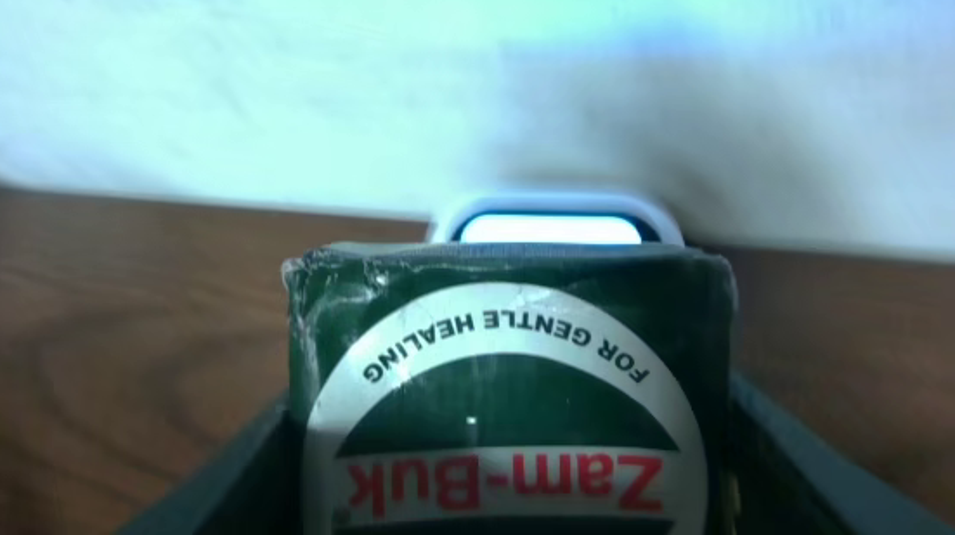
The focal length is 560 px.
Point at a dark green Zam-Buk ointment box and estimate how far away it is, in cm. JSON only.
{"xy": [510, 367], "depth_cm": 6.8}
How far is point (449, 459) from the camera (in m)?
0.066
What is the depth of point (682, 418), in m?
0.069
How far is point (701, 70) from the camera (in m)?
0.195
